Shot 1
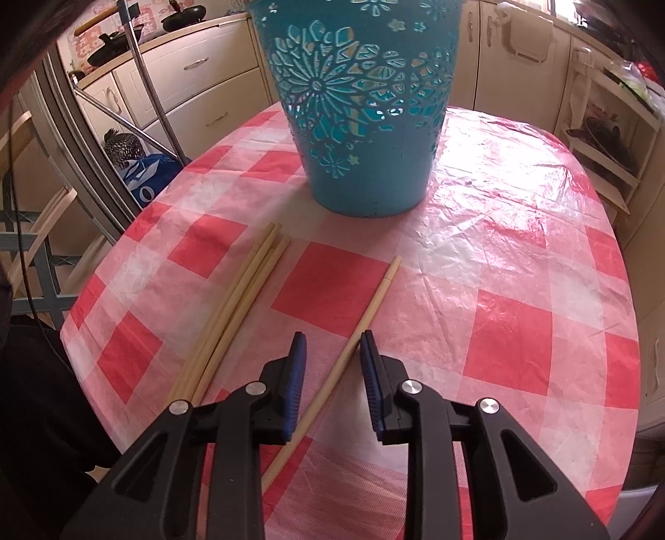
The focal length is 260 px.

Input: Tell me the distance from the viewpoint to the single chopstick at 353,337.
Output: 13.2 cm
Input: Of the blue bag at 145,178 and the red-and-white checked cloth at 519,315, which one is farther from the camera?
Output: the blue bag
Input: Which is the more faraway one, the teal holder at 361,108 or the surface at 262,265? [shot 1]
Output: the surface at 262,265
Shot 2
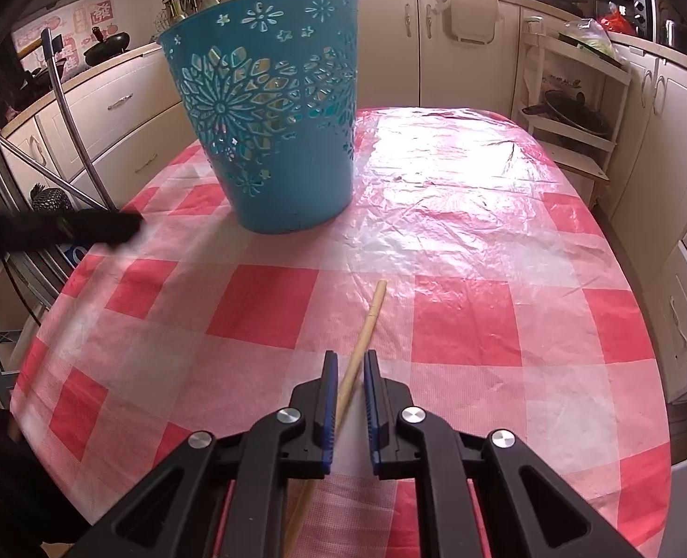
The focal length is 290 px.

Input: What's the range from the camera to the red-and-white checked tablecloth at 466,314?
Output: 14.1 cm
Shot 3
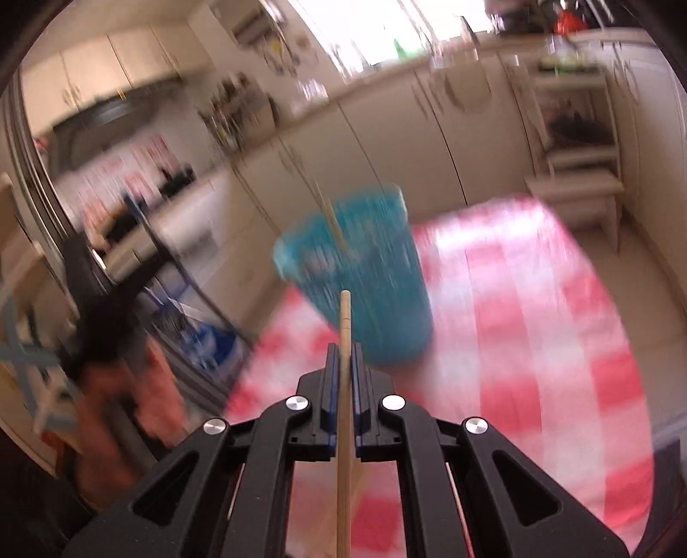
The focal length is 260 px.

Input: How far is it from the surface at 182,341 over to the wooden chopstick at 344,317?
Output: 89.7 cm
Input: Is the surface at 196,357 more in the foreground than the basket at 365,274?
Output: nope
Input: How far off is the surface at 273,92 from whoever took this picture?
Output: 143.0 cm
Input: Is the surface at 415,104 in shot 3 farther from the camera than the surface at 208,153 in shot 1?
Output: yep
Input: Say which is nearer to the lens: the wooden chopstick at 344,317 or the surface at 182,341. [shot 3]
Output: the wooden chopstick at 344,317
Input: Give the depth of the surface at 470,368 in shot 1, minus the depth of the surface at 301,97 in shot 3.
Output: -102.4 cm
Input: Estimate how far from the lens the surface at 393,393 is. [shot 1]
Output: 7.6 cm
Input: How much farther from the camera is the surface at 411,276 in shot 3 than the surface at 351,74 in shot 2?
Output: 8.4 cm
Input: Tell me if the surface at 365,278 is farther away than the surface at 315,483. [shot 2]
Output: yep
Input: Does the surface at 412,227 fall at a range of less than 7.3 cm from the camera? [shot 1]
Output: nope
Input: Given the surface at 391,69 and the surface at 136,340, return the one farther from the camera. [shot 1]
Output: the surface at 136,340
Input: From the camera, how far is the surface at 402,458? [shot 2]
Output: 6.5 cm
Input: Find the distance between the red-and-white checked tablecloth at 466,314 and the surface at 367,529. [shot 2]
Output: 11.4 cm
